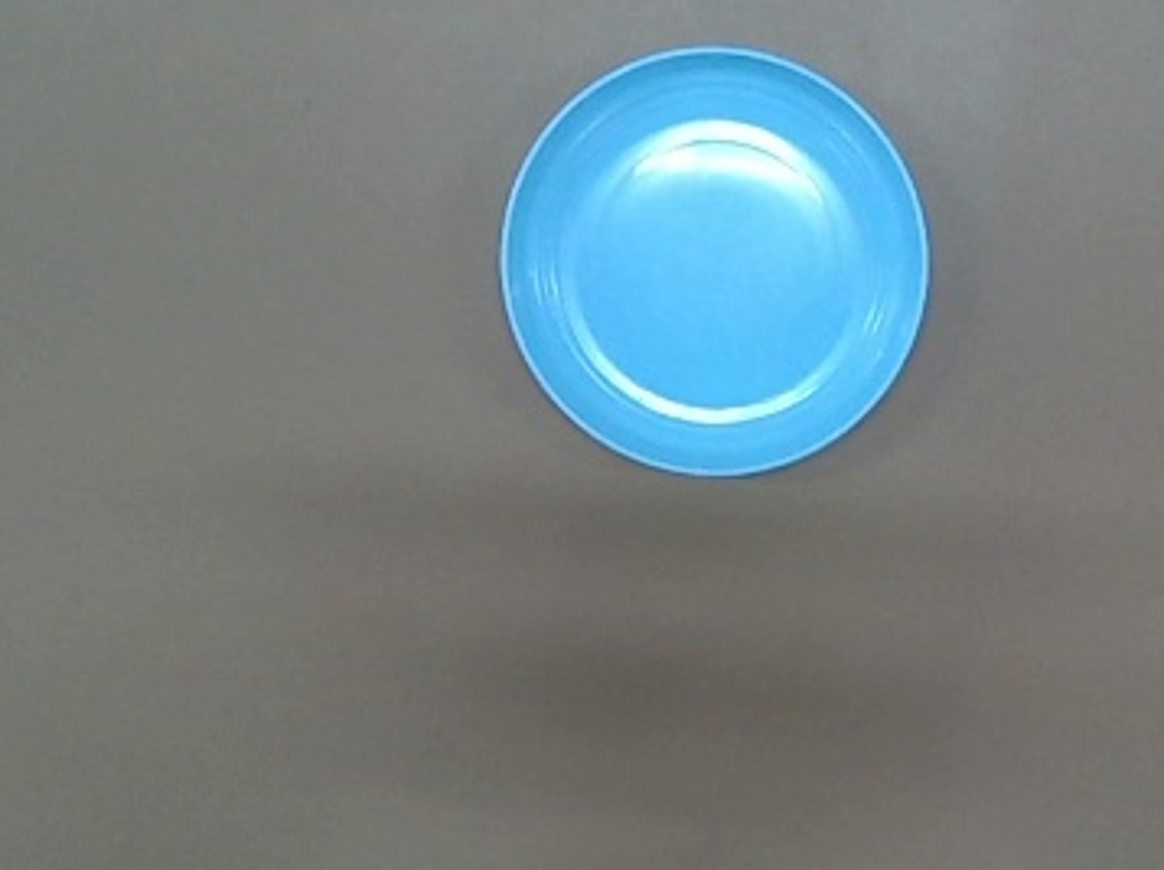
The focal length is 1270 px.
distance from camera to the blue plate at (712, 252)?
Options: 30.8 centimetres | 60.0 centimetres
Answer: 60.0 centimetres
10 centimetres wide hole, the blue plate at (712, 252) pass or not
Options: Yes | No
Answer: No
